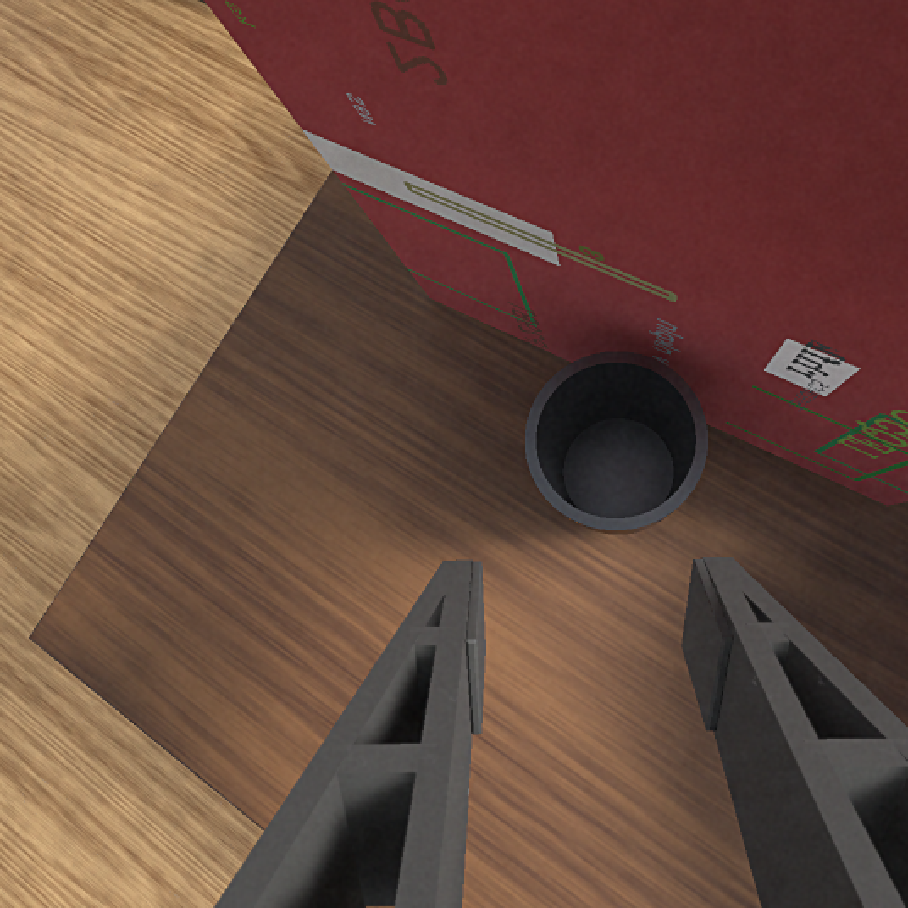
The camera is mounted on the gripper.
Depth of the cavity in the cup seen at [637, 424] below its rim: 7cm
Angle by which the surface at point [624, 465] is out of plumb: 90 deg
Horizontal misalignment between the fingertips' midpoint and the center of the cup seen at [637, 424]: 4cm
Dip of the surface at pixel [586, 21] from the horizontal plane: 90 deg
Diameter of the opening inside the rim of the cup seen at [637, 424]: 4cm
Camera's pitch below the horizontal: 73 deg
